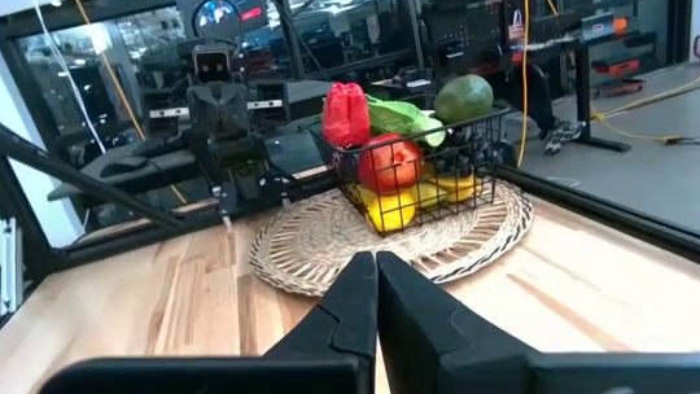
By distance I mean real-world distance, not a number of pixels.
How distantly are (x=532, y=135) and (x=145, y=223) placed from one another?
319.6cm

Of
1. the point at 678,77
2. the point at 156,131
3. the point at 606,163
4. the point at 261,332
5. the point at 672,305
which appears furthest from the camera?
the point at 678,77

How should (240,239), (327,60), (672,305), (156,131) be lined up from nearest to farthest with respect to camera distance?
(672,305) → (156,131) → (240,239) → (327,60)

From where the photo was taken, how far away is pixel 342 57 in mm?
3663

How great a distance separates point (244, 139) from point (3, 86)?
3319 millimetres

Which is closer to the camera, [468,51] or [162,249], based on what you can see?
[162,249]

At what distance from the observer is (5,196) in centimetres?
63.0

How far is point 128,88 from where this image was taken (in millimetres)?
3317

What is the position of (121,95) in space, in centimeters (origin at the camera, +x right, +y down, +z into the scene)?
(-184.6, -82.1, 331.7)

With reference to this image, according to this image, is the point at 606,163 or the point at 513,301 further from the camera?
the point at 606,163

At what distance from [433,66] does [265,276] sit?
212.0 centimetres

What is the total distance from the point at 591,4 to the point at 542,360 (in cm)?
512.1

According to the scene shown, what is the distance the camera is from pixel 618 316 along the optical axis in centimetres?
33.4

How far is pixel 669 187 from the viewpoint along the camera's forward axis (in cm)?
221.1

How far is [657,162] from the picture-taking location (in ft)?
8.240

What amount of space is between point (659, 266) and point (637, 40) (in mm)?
5151

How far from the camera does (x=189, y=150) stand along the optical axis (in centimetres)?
111.2

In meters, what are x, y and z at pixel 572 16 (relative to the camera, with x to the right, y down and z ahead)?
(1.389, -1.134, 2.640)

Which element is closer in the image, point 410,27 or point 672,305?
point 672,305

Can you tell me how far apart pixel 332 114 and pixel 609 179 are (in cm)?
240.4

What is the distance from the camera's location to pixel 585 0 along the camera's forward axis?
13.412 feet

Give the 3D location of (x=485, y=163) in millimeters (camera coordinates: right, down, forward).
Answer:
(170, -42, 533)

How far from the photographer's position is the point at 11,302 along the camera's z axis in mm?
589
